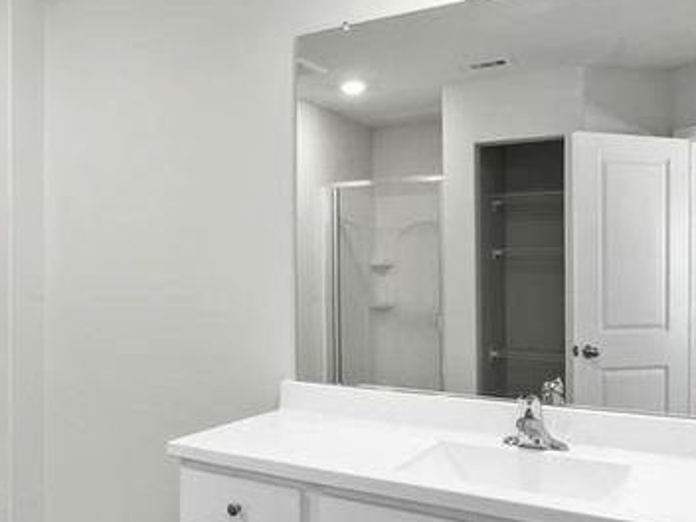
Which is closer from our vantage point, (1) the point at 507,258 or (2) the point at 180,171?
(1) the point at 507,258

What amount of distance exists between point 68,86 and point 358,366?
5.36 ft

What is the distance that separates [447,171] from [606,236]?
45 cm

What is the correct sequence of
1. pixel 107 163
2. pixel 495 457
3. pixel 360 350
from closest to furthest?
pixel 495 457
pixel 360 350
pixel 107 163

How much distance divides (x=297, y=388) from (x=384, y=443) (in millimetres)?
474

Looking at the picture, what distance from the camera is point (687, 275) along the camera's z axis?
6.30 feet

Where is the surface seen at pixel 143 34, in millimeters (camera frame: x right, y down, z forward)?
(-764, -829, 2659)

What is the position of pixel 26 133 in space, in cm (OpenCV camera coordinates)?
(-129, -51, 280)

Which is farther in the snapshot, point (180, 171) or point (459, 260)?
point (180, 171)

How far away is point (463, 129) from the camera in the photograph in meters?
2.14

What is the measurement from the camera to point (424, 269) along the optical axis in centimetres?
220

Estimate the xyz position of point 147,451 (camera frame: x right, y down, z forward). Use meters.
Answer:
(-0.75, 0.71, 2.63)

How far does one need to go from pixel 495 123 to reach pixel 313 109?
566mm

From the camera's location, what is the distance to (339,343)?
90.4 inches

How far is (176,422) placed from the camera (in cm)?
256

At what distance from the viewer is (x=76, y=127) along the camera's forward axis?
282 cm

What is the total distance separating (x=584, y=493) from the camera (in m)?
1.82

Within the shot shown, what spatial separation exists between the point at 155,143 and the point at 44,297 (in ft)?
2.73

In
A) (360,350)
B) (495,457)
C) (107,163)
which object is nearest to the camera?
(495,457)

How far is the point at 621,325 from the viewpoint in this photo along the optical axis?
1.97 metres

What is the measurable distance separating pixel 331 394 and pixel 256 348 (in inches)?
12.5

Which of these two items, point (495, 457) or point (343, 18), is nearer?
point (495, 457)

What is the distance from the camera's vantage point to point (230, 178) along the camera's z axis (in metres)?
2.47
